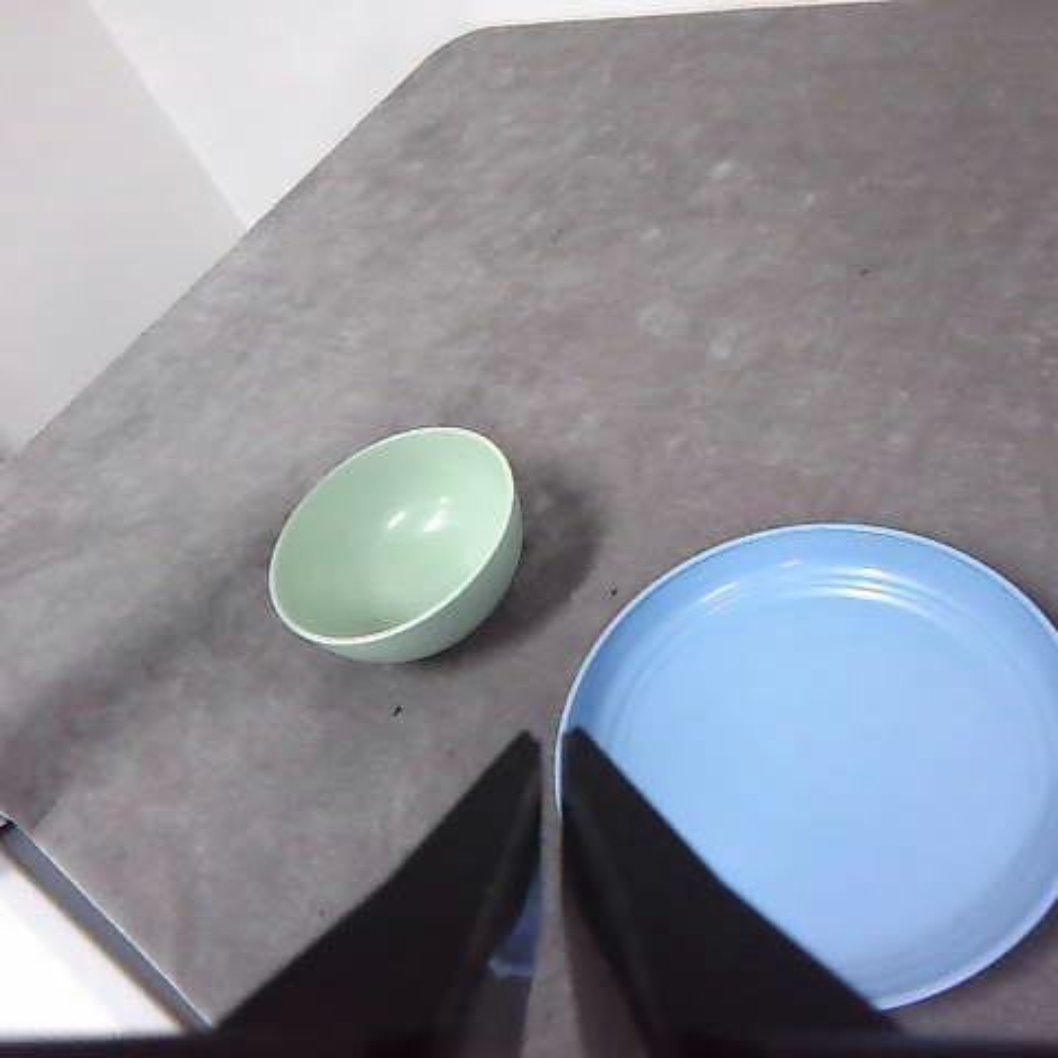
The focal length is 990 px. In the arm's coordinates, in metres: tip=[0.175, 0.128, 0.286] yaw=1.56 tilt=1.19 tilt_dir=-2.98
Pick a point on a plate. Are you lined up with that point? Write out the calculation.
Plate: pixel (838, 752)
Going straight down, the gripper lands: below the image
Gap right in the image ~ 0.013 m
Gap up in the image ~ 0.145 m
Image right, in the arm's axes = (cos(yaw), sin(yaw)) = (cos(1.56), sin(1.56)) = (0.011, 1.000)
Image up, in the arm's axes = (-sin(yaw), cos(yaw)) = (-1.000, 0.011)
Move = gap right * image right + gap up * image up = 0.013 * (0.011, 1.000) + 0.145 * (-1.000, 0.011) = (-0.145, 0.015) m
Goal = tip + move = (0.175, 0.128) + (-0.145, 0.015) = (0.030, 0.143) m
Distance to move = sqrt((-0.145)**2 + 0.015**2) = 0.146 m
Lined up (within 0.02 m)? 0.146 >= 0.02, so no
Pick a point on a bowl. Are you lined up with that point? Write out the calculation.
Bowl: pixel (400, 545)
Going straight down, the gripper lands: below the image
Gap right in the image ~ -0.193 m
Gap up in the image ~ 0.319 m
Image right, in the arm's axes = (cos(yaw), sin(yaw)) = (cos(1.56), sin(1.56)) = (0.011, 1.000)
Image up, in the arm's axes = (-sin(yaw), cos(yaw)) = (-1.000, 0.011)
Move = gap right * image right + gap up * image up = -0.193 * (0.011, 1.000) + 0.319 * (-1.000, 0.011) = (-0.321, -0.189) m
Goal = tip + move = (0.175, 0.128) + (-0.321, -0.189) = (-0.146, -0.061) m
Distance to move = sqrt((-0.321)**2 + (-0.189)**2) = 0.373 m
Lined up (within 0.02 m)? 0.373 >= 0.02, so no
